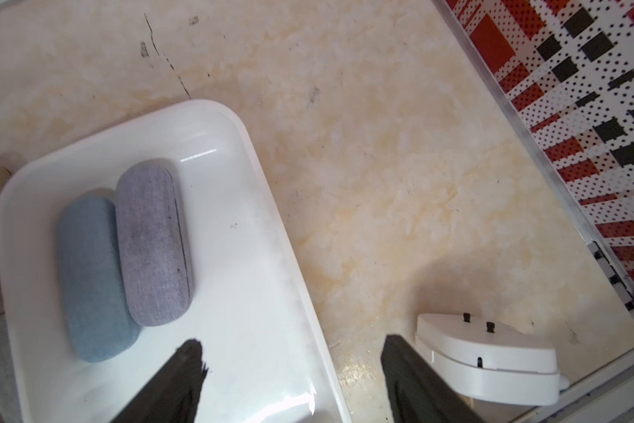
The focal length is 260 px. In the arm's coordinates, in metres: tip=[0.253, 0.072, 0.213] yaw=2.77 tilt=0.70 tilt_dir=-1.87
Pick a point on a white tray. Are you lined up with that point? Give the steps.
White tray: at (271, 399)
Spot straight below the gripper: (300, 305)
Offset right in the picture ≈ -0.030 m
Offset up in the picture ≈ -0.087 m
Picture right, in the arm's axes = (cos(yaw), sin(yaw)) = (cos(2.77), sin(2.77)) = (-0.932, 0.363)
Picture up, in the arm's axes = (-sin(yaw), cos(yaw)) = (-0.363, -0.932)
Move = offset right · picture right + offset up · picture up = -0.030 · (-0.932, 0.363) + (-0.087) · (-0.363, -0.932) = (0.060, 0.070) m
Target = tip + move = (0.253, 0.072) + (0.060, 0.070) = (0.313, 0.142) m
Distance to move = √(0.060² + 0.070²) = 0.092 m
Lined up (within 0.02 m)? 0.092 ≥ 0.02, so no
